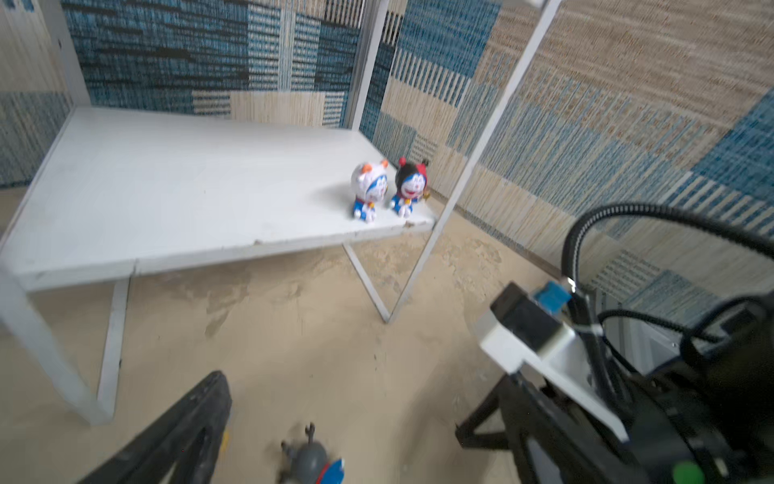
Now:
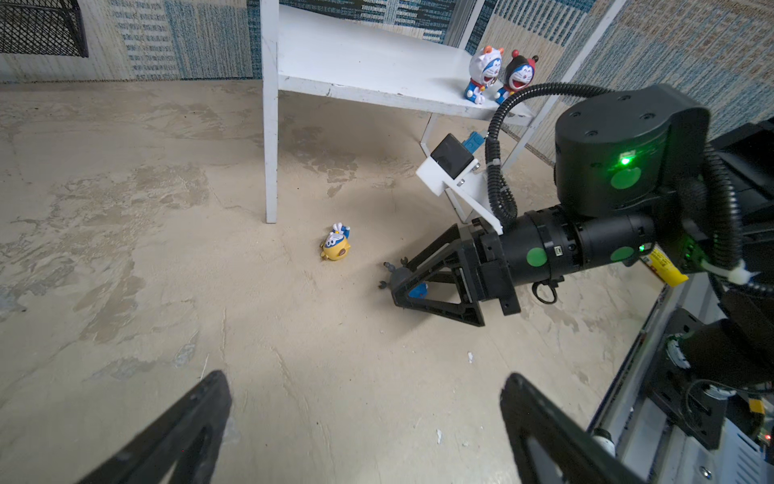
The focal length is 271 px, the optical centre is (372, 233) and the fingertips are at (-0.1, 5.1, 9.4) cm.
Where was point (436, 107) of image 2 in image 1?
[315, 243]
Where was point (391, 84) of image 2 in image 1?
[248, 226]
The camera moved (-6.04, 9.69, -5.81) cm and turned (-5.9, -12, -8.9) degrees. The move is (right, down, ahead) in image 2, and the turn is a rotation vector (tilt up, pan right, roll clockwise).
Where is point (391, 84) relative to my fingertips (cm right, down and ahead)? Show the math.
Match in image 1: (248, 226)
Lens distortion: small, but non-square pixels can throw off triangulation
Estimated depth ≈ 25.5 cm
Right of the camera ≈ 1.9 cm
Down from the camera ≈ -13.1 cm
Offset = (right, down, depth) - fingertips = (1.9, -13.1, 25.5) - (-0.1, 5.1, 9.4) = (2.0, -18.2, 16.1) cm
Between the fingers? no
